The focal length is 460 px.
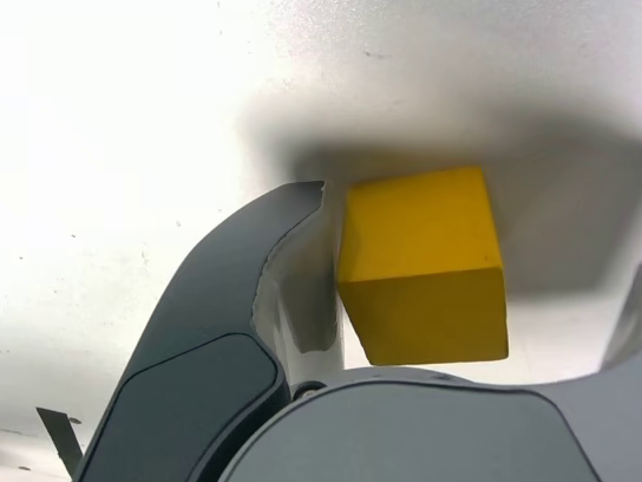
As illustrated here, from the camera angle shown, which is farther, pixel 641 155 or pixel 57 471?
pixel 57 471

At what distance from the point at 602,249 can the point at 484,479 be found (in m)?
0.126

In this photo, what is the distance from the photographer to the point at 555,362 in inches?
7.73

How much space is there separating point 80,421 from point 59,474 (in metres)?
0.139

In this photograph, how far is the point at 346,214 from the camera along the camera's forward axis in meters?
0.132

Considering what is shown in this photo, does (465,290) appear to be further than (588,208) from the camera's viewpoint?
No

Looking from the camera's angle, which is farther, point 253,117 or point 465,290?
point 253,117

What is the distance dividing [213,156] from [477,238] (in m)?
0.082

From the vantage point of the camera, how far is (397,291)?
113mm

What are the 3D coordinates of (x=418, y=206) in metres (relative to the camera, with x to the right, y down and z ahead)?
(0.027, -0.009, 0.125)

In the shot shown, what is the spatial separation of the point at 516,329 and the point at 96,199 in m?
0.167

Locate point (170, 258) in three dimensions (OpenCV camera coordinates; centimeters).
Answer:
(-5.8, 0.7, 18.0)

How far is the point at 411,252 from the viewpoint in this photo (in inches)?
4.48

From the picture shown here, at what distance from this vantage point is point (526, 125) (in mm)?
122

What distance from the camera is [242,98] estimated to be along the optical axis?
0.417 feet

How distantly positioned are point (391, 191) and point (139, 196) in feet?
0.283

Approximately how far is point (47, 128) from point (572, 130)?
6.08 inches

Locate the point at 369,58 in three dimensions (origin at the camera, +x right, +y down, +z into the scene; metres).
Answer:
(0.012, -0.046, 0.114)

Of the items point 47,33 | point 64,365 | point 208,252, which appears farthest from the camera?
point 64,365

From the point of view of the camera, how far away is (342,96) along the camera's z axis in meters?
0.123

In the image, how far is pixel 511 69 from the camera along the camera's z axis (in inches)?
4.40

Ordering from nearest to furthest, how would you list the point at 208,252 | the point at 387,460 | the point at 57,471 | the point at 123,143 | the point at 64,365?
the point at 387,460 < the point at 208,252 < the point at 123,143 < the point at 64,365 < the point at 57,471

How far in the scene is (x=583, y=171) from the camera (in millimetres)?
129
